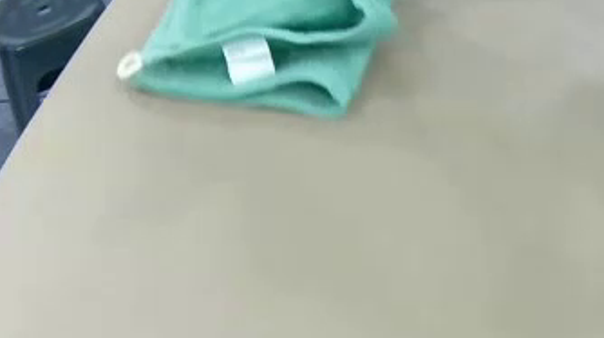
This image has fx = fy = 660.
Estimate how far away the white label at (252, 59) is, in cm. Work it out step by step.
True size ≈ 3.1 cm
Opposite edges: (226, 66), (270, 55)
Apparent size = √((270 − 226)² + (66 − 55)²) = 45 px
Distance from the camera = focal length × true size / apparent size = 660 × 3.1 / 45 = 45.5 cm
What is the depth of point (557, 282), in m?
0.364
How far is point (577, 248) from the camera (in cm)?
38.0
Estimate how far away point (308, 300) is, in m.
0.347
